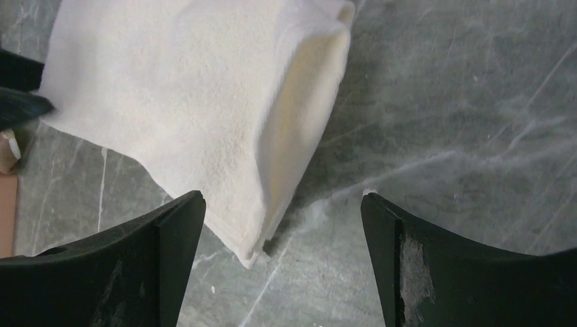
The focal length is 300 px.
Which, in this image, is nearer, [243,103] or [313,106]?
[313,106]

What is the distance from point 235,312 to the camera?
0.211m

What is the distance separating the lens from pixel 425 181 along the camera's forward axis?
0.147m

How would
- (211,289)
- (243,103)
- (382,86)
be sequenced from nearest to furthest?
(382,86), (243,103), (211,289)

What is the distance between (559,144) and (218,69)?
178 millimetres

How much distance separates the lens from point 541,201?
0.124 m

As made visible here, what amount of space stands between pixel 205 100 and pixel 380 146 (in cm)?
11.2

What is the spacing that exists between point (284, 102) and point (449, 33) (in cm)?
8.5

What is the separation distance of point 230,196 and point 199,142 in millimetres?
42

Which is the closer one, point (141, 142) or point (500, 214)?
point (500, 214)

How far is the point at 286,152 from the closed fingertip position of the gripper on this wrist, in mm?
23

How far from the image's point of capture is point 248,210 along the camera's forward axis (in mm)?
175

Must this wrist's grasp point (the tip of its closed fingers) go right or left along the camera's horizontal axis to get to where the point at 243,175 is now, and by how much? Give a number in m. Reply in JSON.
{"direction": "left", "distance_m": 0.025}

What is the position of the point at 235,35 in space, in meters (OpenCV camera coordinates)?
(-0.036, -0.077, 0.180)

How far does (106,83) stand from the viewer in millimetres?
241

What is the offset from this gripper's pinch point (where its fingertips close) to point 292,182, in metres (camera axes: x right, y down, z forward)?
(0.005, -0.008, 0.010)

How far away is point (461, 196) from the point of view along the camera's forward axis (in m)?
0.139

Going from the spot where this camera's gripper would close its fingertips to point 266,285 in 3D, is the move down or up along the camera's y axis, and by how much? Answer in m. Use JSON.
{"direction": "down", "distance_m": 0.064}

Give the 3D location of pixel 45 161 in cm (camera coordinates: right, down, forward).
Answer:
(-30.2, 0.0, 35.5)

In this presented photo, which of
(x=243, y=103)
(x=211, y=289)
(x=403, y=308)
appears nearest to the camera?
(x=403, y=308)

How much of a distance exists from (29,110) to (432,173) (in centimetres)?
30.2

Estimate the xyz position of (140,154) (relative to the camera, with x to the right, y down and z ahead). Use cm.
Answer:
(-12.1, -0.6, 23.2)

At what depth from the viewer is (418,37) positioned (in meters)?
0.146

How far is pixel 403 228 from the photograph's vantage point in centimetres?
9.2

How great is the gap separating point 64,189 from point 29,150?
102mm

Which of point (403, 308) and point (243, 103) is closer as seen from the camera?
point (403, 308)

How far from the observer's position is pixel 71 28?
0.258 m
